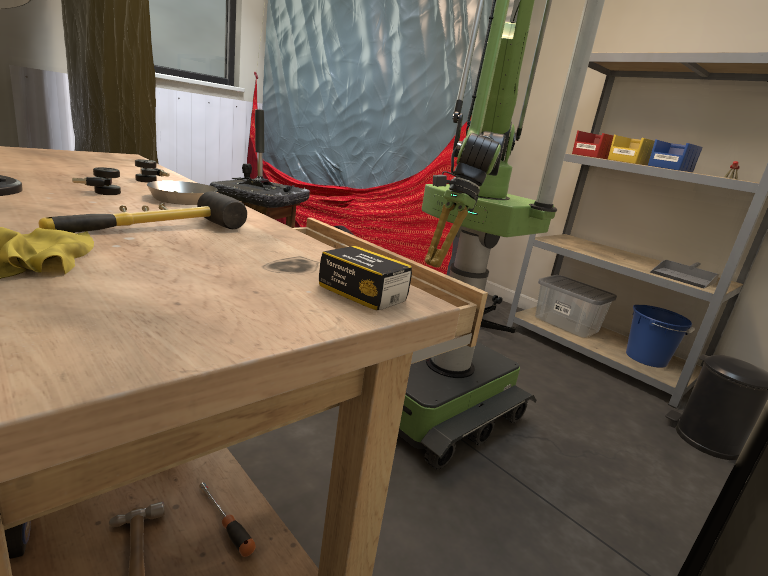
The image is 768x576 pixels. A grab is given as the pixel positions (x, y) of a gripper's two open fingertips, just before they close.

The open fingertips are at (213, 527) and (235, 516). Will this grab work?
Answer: No

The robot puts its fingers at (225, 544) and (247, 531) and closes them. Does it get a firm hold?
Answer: Yes

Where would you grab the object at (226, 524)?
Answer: [[227, 553], [251, 532]]

